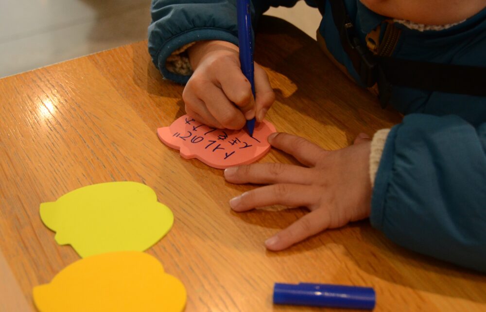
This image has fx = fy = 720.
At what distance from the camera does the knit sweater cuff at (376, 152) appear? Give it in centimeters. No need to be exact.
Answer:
about 54 centimeters
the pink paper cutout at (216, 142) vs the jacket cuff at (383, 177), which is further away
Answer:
the pink paper cutout
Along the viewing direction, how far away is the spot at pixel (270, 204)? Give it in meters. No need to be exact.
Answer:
about 0.56 meters
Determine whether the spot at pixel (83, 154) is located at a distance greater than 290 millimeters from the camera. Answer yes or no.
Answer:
yes
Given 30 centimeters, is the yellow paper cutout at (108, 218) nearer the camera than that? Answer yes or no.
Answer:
no
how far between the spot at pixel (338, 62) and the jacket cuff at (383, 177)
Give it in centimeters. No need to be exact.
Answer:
about 22 centimeters
